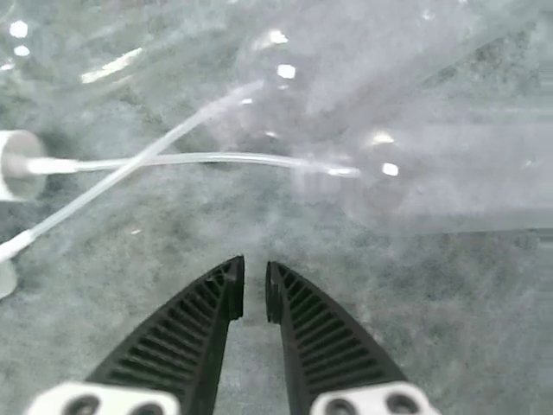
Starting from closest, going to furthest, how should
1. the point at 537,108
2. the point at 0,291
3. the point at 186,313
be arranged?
the point at 186,313
the point at 0,291
the point at 537,108

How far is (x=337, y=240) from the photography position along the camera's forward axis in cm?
14.1

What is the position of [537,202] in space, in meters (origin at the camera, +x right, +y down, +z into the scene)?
(0.094, -0.002, 0.146)

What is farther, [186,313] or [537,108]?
[537,108]

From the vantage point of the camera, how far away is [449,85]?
151mm

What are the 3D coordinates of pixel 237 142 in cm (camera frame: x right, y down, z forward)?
(-1.8, -2.4, 14.4)

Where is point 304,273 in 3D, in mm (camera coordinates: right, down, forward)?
(7, 24, 139)

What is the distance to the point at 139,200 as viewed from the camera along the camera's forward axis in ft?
0.458

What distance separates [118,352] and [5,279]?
0.237 feet

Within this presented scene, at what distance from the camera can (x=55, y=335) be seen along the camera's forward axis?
13.6 cm

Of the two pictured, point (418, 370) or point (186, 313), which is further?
point (418, 370)

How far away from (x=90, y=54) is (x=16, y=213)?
0.209ft

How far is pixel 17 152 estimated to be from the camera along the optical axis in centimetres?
12.7

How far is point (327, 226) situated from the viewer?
0.141 m

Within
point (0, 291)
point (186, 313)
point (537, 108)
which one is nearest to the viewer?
point (186, 313)

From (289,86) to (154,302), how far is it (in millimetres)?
93

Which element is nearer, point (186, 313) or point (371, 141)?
point (186, 313)

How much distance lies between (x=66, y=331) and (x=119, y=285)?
0.024m

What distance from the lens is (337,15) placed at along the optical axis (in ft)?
0.499

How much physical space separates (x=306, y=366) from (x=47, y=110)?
129 millimetres

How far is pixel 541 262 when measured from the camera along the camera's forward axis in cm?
14.3

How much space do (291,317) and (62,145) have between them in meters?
0.105

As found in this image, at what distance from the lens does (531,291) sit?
0.464 ft
